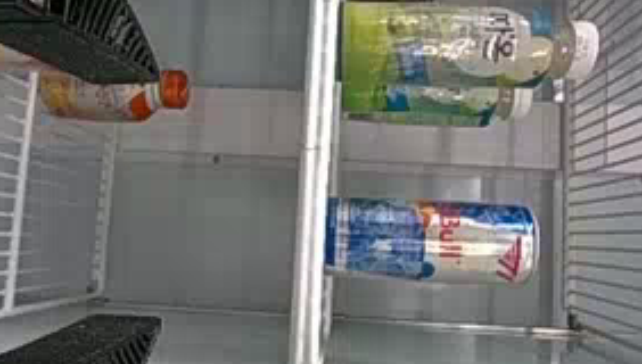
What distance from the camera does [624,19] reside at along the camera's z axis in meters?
0.527

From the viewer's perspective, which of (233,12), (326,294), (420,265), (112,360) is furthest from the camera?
(233,12)

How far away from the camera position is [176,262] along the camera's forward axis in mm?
609

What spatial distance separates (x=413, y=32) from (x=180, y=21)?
420 millimetres

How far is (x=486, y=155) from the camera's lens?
1.943 ft

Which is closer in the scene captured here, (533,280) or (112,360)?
(112,360)

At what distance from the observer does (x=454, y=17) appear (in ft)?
1.074

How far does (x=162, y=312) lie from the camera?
560mm

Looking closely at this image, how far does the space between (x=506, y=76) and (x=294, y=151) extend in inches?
12.61

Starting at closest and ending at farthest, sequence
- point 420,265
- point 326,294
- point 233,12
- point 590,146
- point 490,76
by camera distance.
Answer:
point 420,265
point 490,76
point 326,294
point 590,146
point 233,12

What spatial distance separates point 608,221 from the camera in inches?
22.56

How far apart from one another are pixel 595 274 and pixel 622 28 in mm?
272

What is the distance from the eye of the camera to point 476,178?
0.613 m

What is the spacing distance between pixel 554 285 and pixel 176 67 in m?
0.544

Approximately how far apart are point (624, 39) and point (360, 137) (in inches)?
11.43

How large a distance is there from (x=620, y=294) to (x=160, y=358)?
0.487 meters

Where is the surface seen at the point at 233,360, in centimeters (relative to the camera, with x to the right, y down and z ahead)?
(-6.3, 12.9, 35.5)

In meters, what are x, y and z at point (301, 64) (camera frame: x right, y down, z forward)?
(-0.025, -0.149, 0.633)

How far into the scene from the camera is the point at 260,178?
621 mm

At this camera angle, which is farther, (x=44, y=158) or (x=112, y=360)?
(x=44, y=158)

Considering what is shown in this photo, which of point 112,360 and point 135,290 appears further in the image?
point 135,290

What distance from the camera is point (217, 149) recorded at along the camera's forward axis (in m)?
0.617

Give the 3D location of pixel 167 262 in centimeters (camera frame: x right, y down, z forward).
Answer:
(-18.9, 10.0, 61.0)
